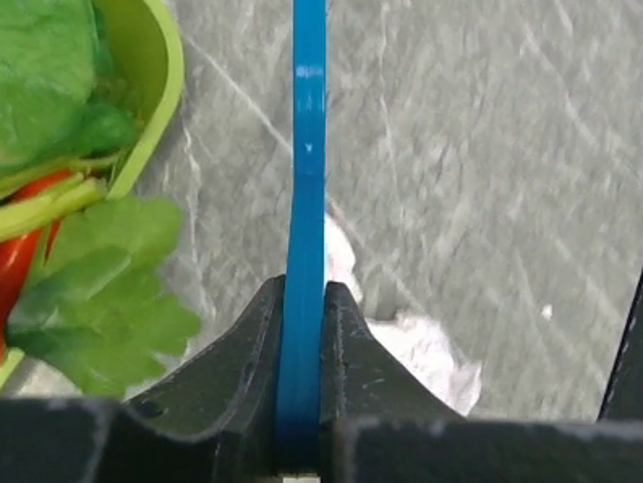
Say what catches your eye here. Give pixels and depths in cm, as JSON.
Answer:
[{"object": "paper scraps", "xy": [430, 355], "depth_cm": 44.1}, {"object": "tray", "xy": [153, 38], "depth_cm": 34.7}]

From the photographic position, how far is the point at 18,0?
0.244 m

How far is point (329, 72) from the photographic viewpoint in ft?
1.498

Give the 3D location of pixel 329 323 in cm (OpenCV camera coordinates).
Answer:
(0.1, 1.4, 11.1)

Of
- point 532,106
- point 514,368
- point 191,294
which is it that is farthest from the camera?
point 532,106

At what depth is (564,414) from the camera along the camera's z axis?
18.86 inches

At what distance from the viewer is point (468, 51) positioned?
1.627ft

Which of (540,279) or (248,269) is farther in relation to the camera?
(540,279)

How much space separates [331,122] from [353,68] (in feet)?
0.152

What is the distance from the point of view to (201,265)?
1.346ft

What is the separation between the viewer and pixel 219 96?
1.404ft

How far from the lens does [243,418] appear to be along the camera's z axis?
7.0 cm

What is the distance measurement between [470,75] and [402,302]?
0.620ft

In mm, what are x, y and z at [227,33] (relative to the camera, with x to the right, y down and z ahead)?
(-65, -144, 436)

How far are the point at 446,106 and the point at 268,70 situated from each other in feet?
0.461

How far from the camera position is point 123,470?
36 mm

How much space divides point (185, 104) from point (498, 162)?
9.46 inches

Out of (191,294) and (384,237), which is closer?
(191,294)
